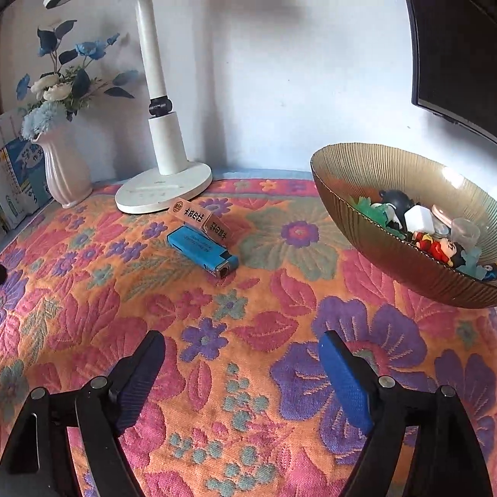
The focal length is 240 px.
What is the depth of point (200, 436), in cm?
10.8
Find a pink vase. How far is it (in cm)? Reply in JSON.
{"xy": [68, 175], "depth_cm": 32.5}
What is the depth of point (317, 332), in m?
0.151
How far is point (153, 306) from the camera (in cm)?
18.0
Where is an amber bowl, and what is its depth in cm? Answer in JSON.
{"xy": [346, 171], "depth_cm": 25.4}
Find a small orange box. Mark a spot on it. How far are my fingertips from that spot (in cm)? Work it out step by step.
Where the fingertips would meet: at (242, 335), depth: about 12.9 cm
Small orange box: at (191, 214), depth: about 20.3 cm
Ahead = object depth - fingertip depth = 20.3 - 12.9 = 7.4 cm
Right of the fingertips: about -4.4 cm
Down from the fingertips: about -8.7 cm
Distance = sqrt(ahead^2 + right^2 + down^2) = sqrt(7.4^2 + (-4.4)^2 + (-8.7)^2) = 12.2 cm
